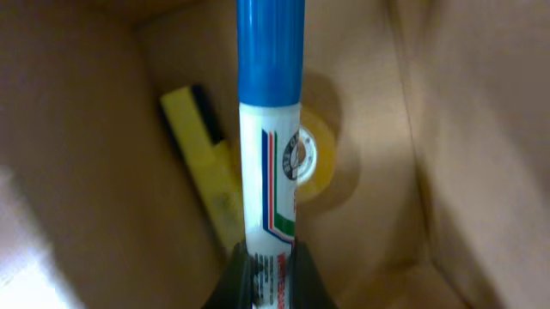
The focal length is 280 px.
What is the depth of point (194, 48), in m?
0.153
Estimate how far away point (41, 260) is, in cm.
7.4
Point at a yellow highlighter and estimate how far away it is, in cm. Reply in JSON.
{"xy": [203, 145], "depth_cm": 15.0}
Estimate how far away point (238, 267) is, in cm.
7.2
